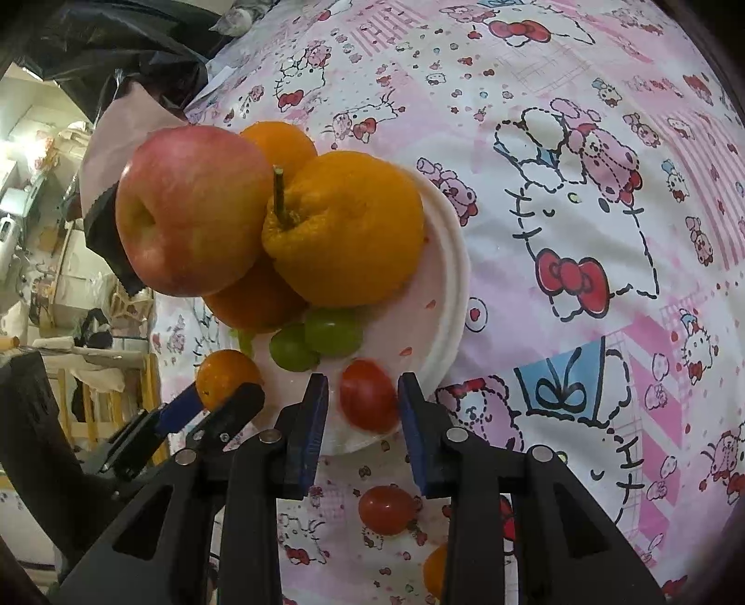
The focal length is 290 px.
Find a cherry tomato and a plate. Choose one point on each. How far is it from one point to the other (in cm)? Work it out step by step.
Cherry tomato: at (368, 396), depth ≈ 12.9 cm
Plate: at (450, 298), depth ≈ 13.5 cm
Offset across the image ≈ 6.1 cm
Depth offset = 13.5 - 12.9 = 0.6 cm
Straight-line distance = sqrt(offset across the image^2 + depth offset^2) = sqrt(6.1^2 + 0.6^2) = 6.1 cm
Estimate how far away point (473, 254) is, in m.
0.148
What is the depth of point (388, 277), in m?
0.135
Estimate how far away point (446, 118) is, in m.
0.164
